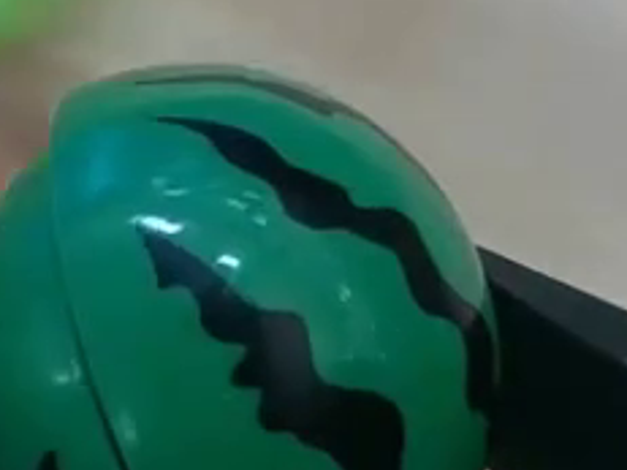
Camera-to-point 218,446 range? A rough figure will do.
8 centimeters
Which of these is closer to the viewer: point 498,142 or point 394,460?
point 394,460
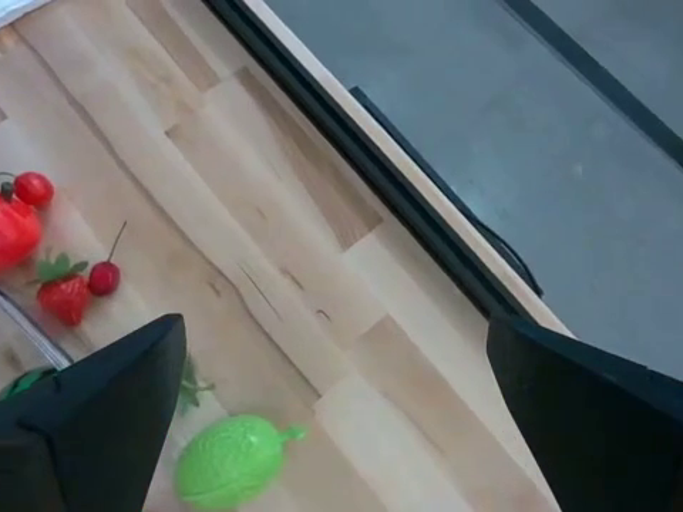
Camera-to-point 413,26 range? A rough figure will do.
142 centimeters
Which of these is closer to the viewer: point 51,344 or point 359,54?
point 51,344
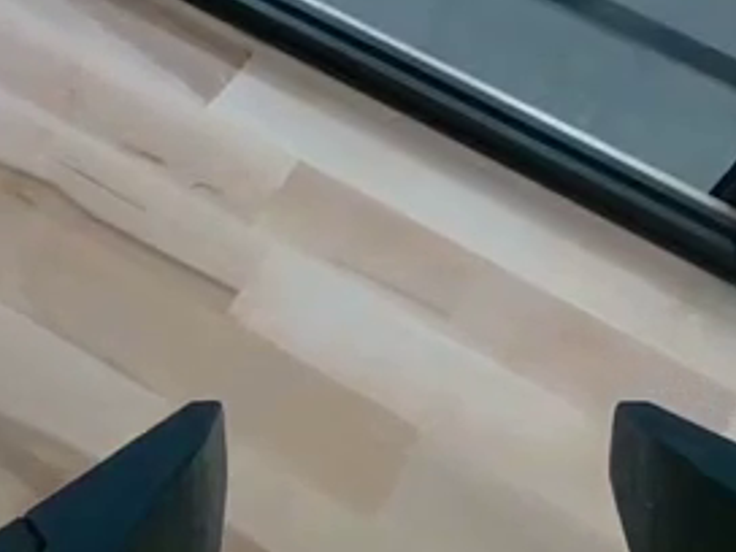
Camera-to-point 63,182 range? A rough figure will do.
39 centimeters
